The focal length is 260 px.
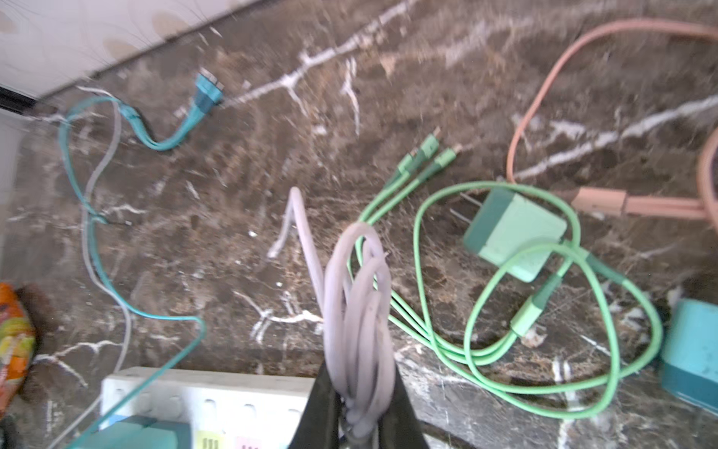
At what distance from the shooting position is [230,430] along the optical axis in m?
0.21

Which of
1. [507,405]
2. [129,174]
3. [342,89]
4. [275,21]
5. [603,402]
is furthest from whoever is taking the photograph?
[129,174]

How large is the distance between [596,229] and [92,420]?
549 mm

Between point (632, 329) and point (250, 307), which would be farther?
point (250, 307)

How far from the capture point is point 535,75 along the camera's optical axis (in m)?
0.18

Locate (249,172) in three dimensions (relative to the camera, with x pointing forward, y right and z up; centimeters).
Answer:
(26.9, -11.4, 5.1)

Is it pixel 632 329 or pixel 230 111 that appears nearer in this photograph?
pixel 632 329

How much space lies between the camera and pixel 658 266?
0.15 metres

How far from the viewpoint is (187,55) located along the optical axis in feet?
1.07

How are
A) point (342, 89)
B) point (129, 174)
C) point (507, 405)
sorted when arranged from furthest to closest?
point (129, 174) → point (342, 89) → point (507, 405)

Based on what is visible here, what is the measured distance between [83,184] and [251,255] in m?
0.34

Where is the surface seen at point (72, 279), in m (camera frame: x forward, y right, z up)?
(0.367, -0.409, -0.074)

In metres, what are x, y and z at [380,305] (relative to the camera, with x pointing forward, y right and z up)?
(0.082, 0.007, -0.024)

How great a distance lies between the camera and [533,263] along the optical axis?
149 mm

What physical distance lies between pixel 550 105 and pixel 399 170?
11.0 cm

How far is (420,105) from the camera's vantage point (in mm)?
210

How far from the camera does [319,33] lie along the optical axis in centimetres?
25.5

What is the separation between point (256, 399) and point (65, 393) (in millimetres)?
355

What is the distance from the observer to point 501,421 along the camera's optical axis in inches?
6.60

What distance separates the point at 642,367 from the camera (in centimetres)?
14.6

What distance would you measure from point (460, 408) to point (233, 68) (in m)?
0.38

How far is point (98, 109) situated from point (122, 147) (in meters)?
0.10
